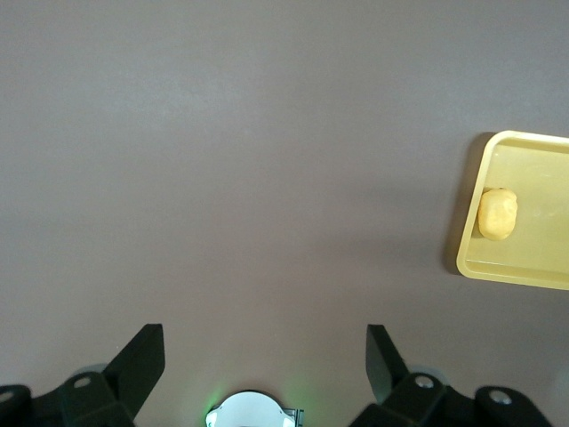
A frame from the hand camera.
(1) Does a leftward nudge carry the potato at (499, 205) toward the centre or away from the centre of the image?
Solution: Toward the centre
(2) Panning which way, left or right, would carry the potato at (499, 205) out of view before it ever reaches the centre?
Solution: Left
